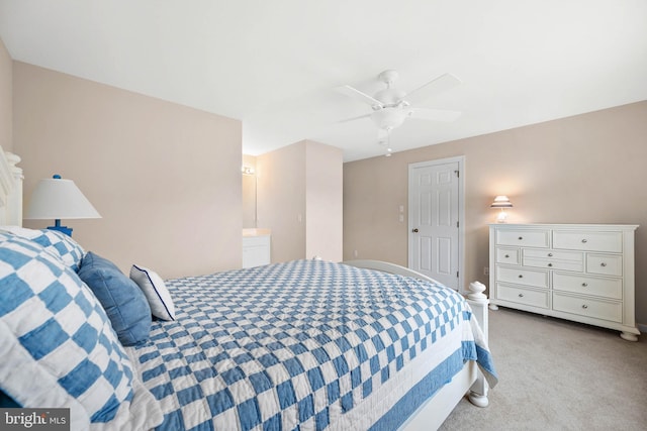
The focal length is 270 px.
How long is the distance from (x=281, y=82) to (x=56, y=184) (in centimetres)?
176

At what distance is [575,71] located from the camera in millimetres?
2164

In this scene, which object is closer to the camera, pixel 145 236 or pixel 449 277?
pixel 145 236

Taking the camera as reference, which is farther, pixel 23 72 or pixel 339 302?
pixel 23 72

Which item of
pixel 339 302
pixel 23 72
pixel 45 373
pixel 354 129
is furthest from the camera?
pixel 354 129

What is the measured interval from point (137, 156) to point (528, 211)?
4461 millimetres

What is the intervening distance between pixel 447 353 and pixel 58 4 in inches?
113

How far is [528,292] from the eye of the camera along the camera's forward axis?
3098 millimetres

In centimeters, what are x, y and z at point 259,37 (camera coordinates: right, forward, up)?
(-43, 180, 118)

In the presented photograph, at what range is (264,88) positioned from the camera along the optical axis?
2.47m

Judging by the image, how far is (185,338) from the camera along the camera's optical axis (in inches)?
40.3

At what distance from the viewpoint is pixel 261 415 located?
76 cm

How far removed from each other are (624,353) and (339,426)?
285 centimetres

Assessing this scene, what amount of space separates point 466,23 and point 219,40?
158 cm

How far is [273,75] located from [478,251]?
3.49m

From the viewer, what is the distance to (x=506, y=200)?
344 centimetres

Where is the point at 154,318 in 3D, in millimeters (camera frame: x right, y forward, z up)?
(-745, 1192, -454)

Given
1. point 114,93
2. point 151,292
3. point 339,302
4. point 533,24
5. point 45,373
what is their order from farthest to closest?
1. point 114,93
2. point 533,24
3. point 339,302
4. point 151,292
5. point 45,373

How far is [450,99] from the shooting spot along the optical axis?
267 cm

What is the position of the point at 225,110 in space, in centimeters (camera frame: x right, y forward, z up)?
(-107, 298, 116)

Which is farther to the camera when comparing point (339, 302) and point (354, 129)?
point (354, 129)

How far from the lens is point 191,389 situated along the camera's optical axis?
0.75 metres

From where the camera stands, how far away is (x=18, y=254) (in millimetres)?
600
